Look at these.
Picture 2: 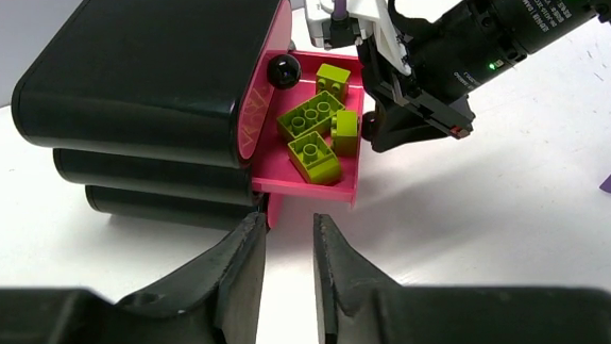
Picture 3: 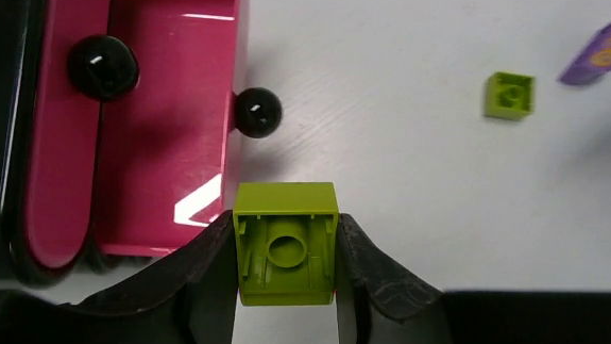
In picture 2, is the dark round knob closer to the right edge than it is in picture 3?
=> yes
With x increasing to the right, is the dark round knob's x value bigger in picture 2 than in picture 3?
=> yes
